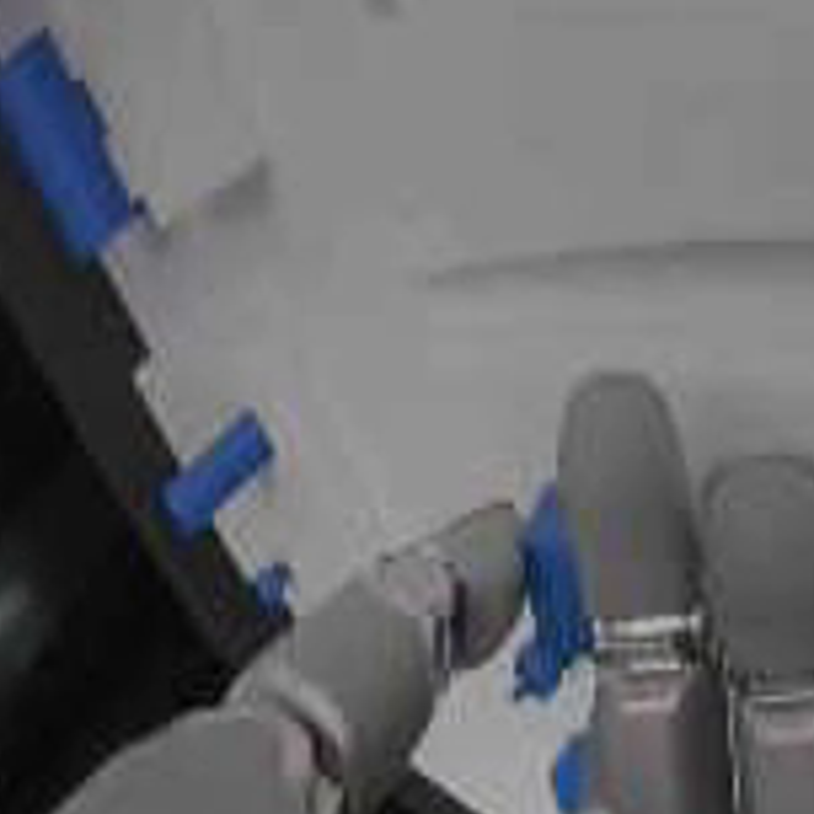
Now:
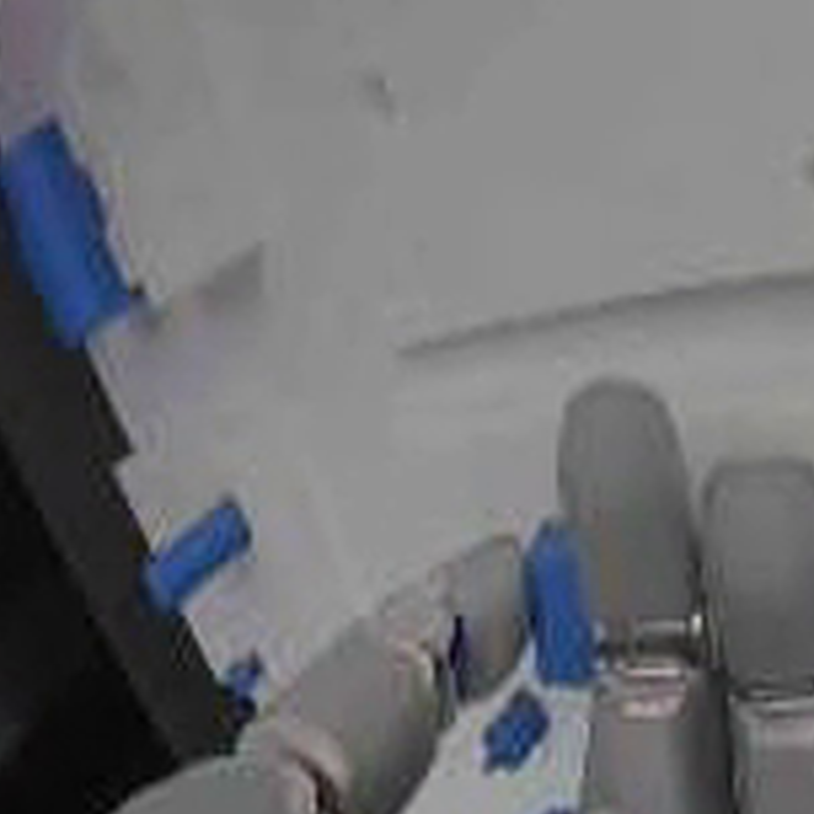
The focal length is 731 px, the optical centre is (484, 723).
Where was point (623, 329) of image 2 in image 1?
[660, 271]
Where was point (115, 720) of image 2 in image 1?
[149, 611]
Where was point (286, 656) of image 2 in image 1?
[310, 573]
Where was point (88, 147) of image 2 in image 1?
[82, 61]
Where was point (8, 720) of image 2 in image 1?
[46, 602]
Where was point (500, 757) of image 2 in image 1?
[527, 686]
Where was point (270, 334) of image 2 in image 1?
[284, 250]
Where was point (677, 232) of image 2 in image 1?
[721, 179]
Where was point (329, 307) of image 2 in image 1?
[344, 227]
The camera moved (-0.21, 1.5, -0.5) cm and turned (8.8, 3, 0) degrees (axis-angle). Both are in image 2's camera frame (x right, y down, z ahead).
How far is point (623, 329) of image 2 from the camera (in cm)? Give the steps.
In image 1: (660, 271)
Lens distortion: too large to triangulate
Depth by eye ≈ 12.2 cm
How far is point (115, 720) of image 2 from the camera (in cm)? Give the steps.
In image 1: (149, 611)
Lens distortion: too large to triangulate
Depth by eye ≈ 69.8 cm
